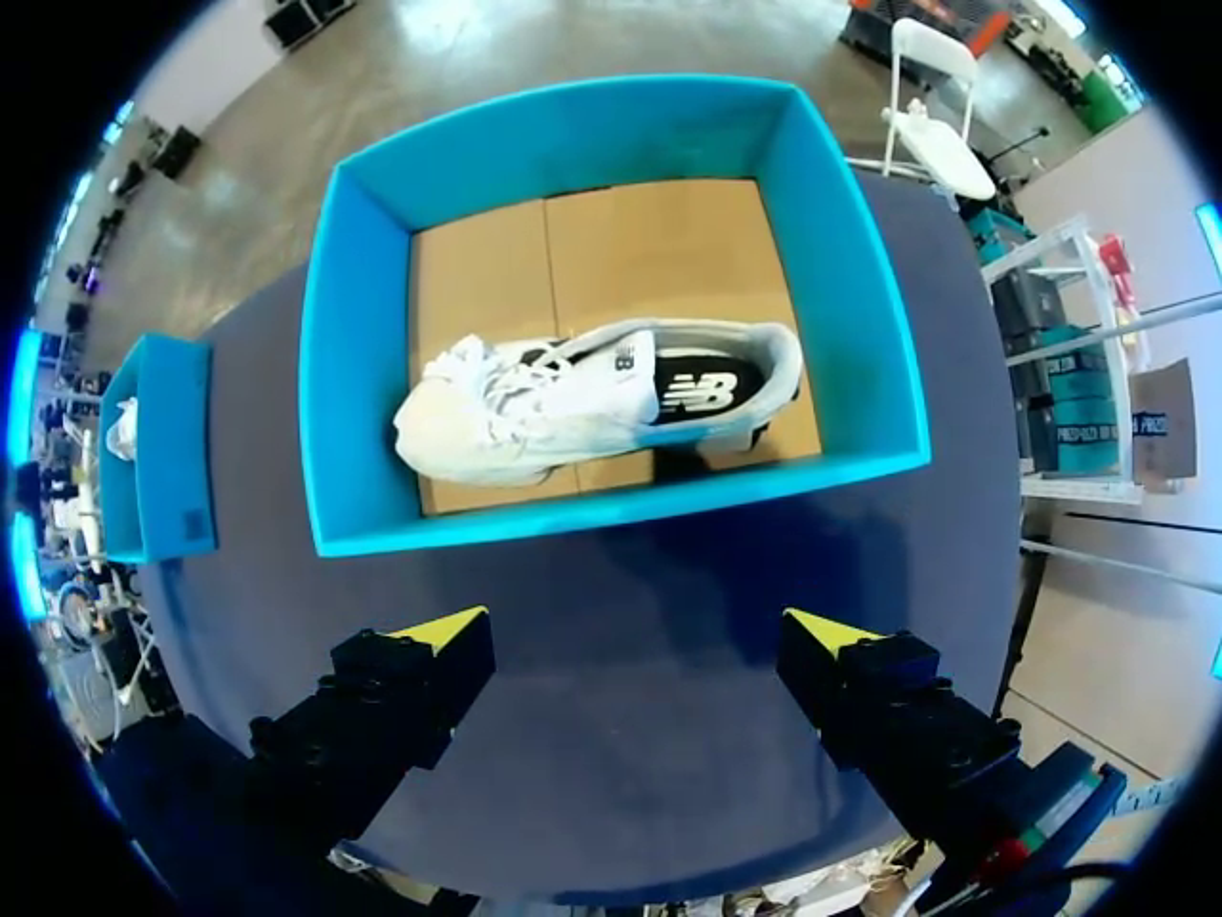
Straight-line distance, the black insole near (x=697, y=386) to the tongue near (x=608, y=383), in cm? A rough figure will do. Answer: ~9 cm
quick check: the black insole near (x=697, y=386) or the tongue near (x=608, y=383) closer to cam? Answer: Looks like the tongue.
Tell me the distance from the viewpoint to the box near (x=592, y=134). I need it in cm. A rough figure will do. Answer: Close to 24 cm.
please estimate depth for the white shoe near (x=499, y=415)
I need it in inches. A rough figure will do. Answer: About 9 in from the camera.
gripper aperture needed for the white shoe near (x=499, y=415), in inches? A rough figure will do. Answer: About 3 in across.
